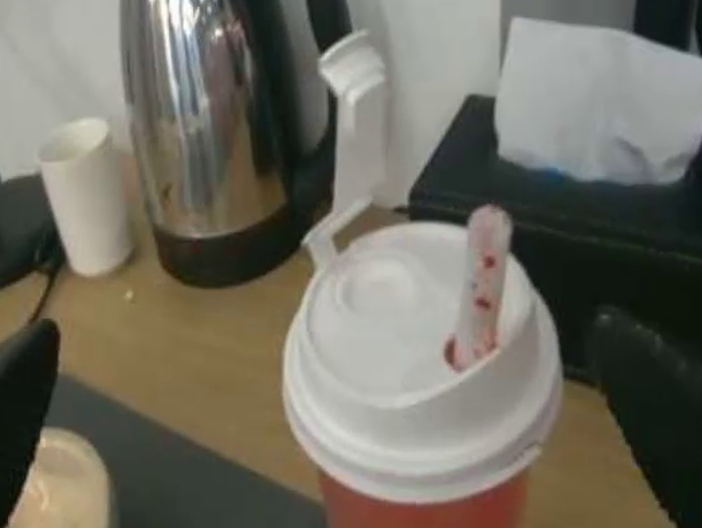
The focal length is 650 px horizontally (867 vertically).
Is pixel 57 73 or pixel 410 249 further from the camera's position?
pixel 57 73

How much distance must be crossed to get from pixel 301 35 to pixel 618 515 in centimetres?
37.0

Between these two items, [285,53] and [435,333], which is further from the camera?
[285,53]

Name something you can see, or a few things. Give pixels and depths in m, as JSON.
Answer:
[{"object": "cup", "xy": [426, 492], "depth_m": 0.189}, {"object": "black tissue box", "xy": [642, 226], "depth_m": 0.406}]

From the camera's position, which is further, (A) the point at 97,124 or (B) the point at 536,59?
(A) the point at 97,124

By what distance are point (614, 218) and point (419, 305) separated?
0.24 metres

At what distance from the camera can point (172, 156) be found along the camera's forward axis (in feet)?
1.74

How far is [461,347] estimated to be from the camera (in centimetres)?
19.5

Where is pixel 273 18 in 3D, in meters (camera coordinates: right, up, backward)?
(-0.064, 0.148, -0.521)

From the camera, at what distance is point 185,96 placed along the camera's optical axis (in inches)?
19.98

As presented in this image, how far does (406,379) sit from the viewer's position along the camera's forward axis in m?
0.20

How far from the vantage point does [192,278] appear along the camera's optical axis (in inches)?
22.64

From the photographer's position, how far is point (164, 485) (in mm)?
430

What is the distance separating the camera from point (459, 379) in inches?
7.37

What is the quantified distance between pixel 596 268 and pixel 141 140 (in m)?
0.36

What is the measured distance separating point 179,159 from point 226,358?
130 millimetres

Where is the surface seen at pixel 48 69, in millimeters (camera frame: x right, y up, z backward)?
(-401, 194, -821)

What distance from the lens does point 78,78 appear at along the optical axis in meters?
0.80
